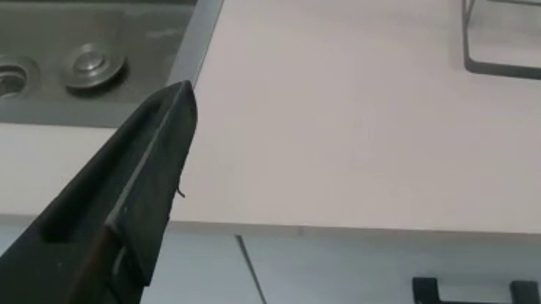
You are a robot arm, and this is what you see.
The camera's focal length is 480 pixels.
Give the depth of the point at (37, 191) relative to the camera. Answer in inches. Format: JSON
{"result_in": 13.0}

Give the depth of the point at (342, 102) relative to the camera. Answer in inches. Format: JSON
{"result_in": 13.2}

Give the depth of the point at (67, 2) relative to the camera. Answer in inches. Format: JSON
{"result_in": 27.7}

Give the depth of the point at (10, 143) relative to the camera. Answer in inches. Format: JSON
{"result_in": 13.9}

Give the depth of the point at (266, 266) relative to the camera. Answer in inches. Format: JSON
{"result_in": 14.6}

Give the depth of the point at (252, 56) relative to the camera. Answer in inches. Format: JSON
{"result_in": 14.6}

